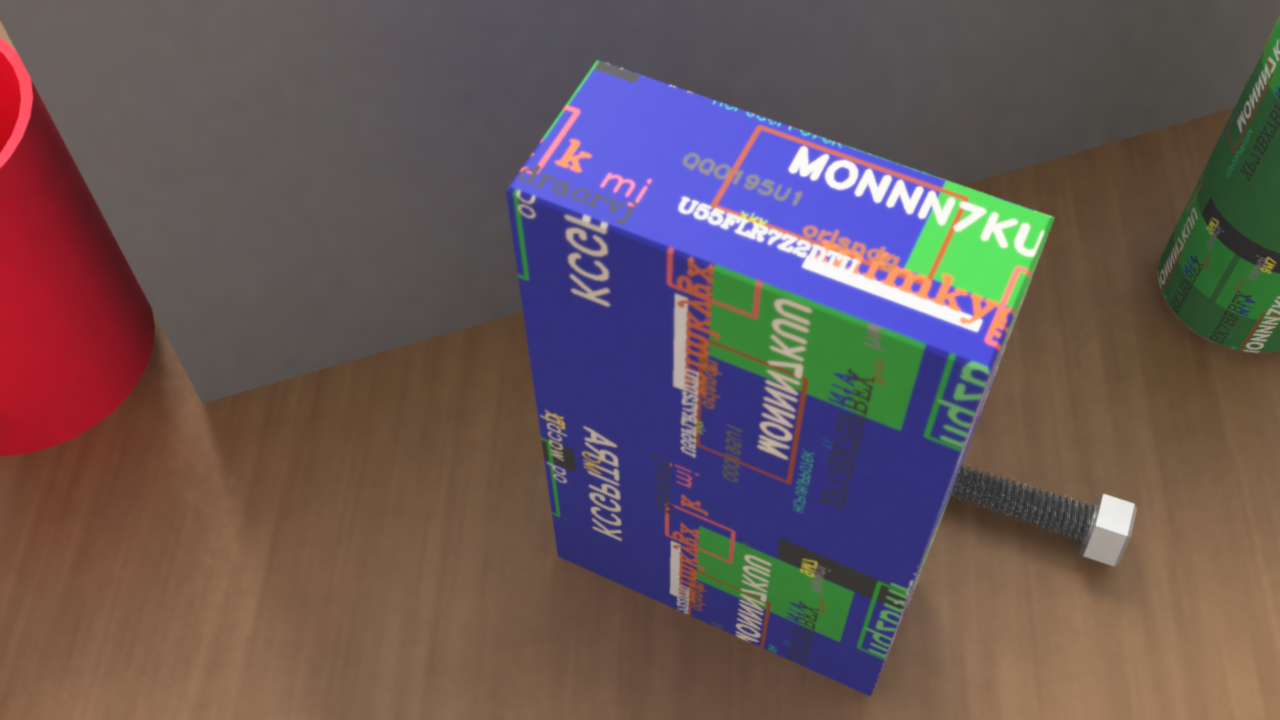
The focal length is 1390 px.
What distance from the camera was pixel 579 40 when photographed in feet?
1.207

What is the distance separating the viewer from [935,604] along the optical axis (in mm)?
399

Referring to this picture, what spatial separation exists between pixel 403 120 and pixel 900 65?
0.153m

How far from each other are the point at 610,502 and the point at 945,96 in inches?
7.01

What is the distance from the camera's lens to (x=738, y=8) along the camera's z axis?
0.378m

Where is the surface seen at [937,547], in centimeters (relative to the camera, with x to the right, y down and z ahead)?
(8.8, 5.5, 40.9)

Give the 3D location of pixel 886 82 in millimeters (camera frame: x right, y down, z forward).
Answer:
(75, -85, 425)

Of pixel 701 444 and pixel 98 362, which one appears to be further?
pixel 98 362

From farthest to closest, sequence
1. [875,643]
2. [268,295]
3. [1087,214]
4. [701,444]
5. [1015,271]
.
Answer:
[1087,214], [268,295], [875,643], [701,444], [1015,271]

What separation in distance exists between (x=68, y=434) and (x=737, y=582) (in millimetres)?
216

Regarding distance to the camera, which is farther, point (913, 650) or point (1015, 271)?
point (913, 650)

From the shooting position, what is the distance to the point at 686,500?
0.340 m

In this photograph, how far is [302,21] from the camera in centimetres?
33.2

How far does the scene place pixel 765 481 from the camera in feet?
1.031

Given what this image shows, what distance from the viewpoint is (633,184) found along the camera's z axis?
0.269 meters

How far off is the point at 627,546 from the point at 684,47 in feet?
0.453

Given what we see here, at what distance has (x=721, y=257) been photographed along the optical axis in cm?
25.9
